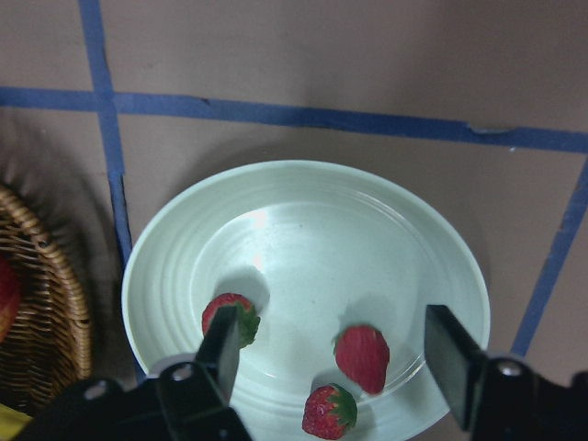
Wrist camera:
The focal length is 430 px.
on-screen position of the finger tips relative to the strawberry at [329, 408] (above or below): Above.
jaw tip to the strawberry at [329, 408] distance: 122 millimetres.
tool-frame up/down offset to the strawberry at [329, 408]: Down by 92 millimetres.
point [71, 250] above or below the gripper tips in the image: Above.
